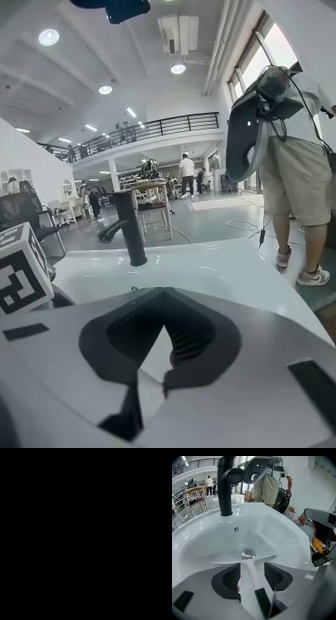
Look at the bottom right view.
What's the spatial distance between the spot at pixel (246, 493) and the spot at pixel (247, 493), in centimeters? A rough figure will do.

9 centimeters

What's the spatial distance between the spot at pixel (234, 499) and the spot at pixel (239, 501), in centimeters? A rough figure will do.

35 centimeters

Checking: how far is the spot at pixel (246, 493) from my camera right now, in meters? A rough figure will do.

1.89 meters

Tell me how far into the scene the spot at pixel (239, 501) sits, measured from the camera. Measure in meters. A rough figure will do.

1.79 meters

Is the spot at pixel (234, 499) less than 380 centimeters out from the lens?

Yes

